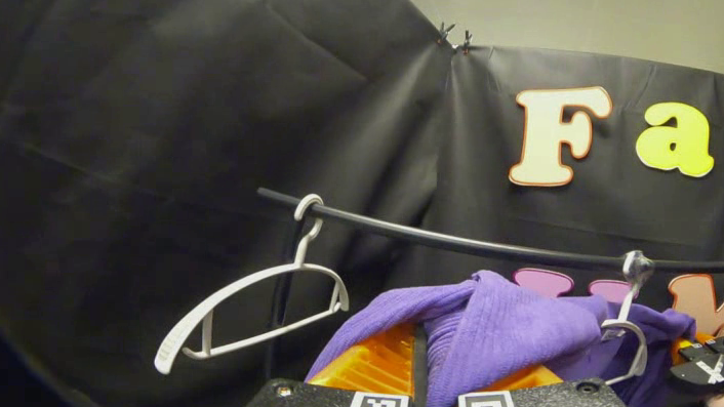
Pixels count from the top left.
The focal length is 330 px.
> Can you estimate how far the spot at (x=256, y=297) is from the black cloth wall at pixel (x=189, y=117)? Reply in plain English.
As the crow flies, the black cloth wall at pixel (x=189, y=117) to the spot at (x=256, y=297) is 372 mm.
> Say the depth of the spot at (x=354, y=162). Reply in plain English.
From the lens, the spot at (x=354, y=162) is about 712 mm away.
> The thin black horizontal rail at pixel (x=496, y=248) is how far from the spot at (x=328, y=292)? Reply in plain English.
The distance of the spot at (x=328, y=292) from the thin black horizontal rail at pixel (x=496, y=248) is about 496 mm.
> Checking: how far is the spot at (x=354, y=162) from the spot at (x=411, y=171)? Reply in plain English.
The vector from the spot at (x=354, y=162) to the spot at (x=411, y=171) has a length of 199 mm.
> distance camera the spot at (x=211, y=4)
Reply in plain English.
From the lens, the spot at (x=211, y=4) is about 409 mm away.
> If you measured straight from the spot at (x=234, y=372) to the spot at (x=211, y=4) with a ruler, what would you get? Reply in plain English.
The distance separating the spot at (x=234, y=372) and the spot at (x=211, y=4) is roughly 747 mm.
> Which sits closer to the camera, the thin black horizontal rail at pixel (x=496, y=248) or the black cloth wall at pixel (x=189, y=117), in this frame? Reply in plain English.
Out of the thin black horizontal rail at pixel (x=496, y=248) and the black cloth wall at pixel (x=189, y=117), closest to the camera is the thin black horizontal rail.
